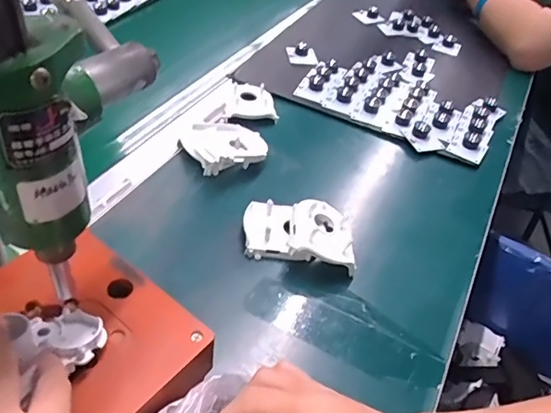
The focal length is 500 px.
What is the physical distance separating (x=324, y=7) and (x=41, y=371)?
2.603ft

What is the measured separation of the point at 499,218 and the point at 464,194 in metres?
1.014

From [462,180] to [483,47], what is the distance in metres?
0.340

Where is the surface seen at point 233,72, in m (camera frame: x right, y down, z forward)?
(-0.059, -0.187, 0.693)

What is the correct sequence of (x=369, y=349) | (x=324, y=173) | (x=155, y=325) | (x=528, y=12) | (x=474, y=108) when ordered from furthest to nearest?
(x=528, y=12) > (x=474, y=108) > (x=324, y=173) > (x=369, y=349) > (x=155, y=325)

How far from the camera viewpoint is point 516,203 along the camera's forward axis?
1.424 metres

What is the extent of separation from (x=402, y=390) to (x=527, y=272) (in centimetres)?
46.2

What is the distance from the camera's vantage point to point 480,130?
659mm

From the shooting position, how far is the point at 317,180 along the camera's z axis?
572mm

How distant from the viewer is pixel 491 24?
2.830 feet

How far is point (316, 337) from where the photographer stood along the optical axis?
1.398 feet

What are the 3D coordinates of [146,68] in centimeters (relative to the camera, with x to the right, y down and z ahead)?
(-7.3, -7.8, 28.2)

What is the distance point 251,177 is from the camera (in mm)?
561

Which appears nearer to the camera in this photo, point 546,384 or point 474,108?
point 474,108

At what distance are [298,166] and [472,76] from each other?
406 mm

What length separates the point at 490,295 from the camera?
2.688 feet

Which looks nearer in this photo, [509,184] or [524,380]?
[524,380]

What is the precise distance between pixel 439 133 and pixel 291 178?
22.3 centimetres

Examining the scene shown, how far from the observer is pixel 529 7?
760 millimetres

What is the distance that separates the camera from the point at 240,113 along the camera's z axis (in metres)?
0.629

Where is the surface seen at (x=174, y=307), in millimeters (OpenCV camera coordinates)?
(-70, 70, 348)

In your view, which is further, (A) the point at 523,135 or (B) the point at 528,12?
(A) the point at 523,135

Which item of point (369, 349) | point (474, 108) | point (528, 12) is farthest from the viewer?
point (528, 12)
